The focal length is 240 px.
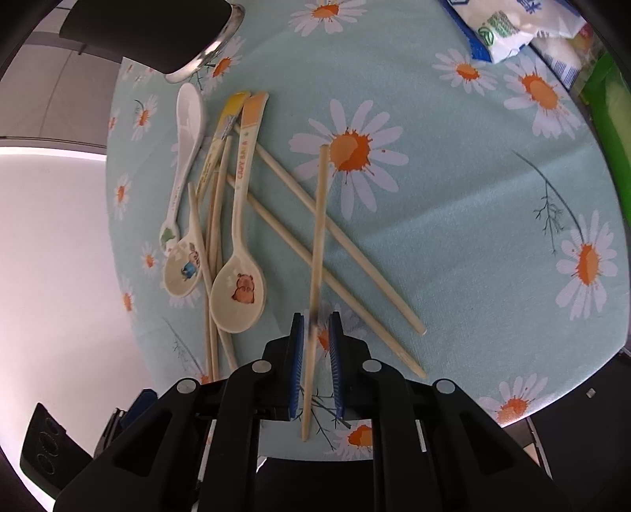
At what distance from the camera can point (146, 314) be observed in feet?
0.694

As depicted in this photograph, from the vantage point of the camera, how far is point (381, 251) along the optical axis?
117 mm

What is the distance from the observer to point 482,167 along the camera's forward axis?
0.092 metres

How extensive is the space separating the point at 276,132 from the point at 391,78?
0.077 m

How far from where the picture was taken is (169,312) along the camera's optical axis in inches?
7.48

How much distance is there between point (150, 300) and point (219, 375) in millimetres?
108

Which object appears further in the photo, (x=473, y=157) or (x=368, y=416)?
(x=473, y=157)

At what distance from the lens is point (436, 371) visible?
109 mm

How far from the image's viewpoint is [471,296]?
0.100 meters

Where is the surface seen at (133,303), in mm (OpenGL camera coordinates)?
(-208, -49, -223)

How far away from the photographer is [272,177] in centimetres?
13.7

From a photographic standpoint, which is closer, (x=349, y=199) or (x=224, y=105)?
(x=349, y=199)

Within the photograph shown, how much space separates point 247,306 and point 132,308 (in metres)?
0.196

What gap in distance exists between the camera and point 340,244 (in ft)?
0.406

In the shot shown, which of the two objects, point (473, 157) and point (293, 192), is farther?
point (293, 192)

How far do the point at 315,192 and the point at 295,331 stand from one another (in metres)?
0.073

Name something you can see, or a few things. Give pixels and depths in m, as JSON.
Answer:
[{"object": "pale wooden chopstick", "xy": [320, 220], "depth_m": 0.125}]

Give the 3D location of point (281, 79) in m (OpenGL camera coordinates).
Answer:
(-0.021, 0.123, -0.128)
